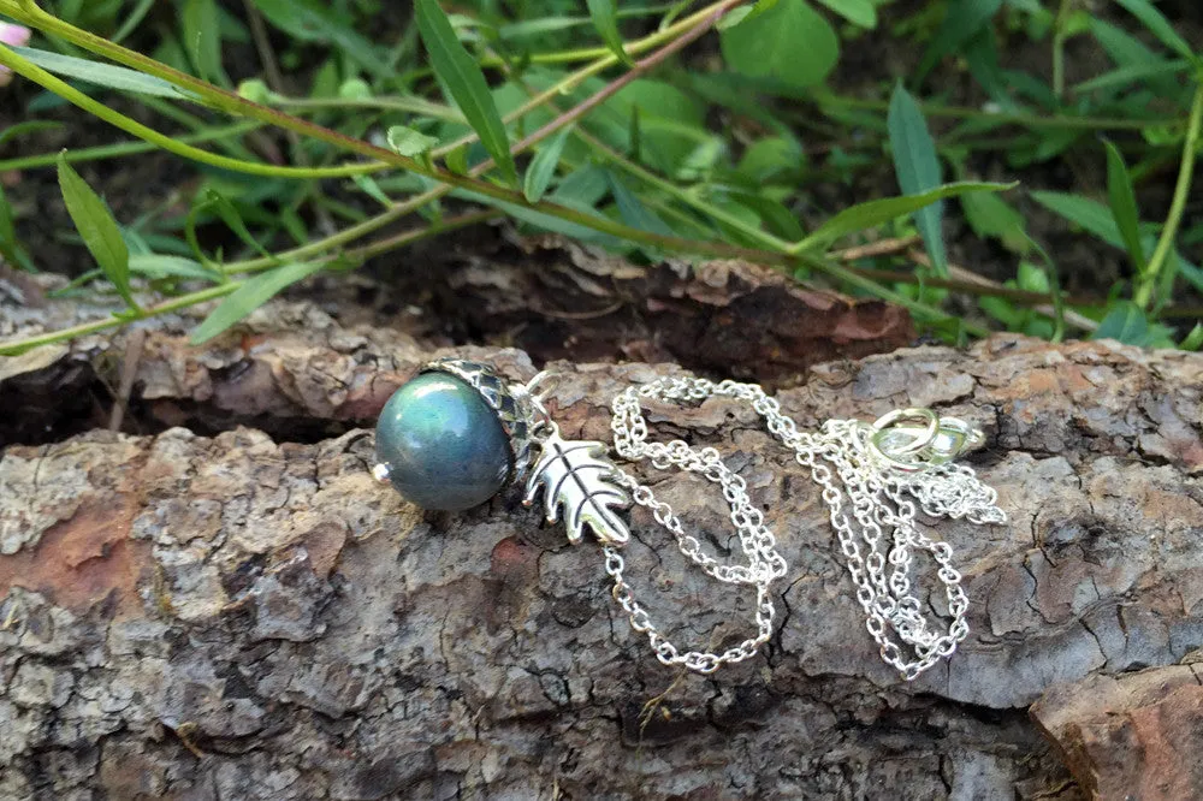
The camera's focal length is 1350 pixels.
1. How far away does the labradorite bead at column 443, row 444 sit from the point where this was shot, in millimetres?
108
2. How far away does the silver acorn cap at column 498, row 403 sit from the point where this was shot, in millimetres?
113
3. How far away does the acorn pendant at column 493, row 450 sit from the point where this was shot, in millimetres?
111
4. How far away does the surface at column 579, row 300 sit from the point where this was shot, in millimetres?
141
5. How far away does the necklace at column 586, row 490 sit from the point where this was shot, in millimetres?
111
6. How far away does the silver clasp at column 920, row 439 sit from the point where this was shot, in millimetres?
119
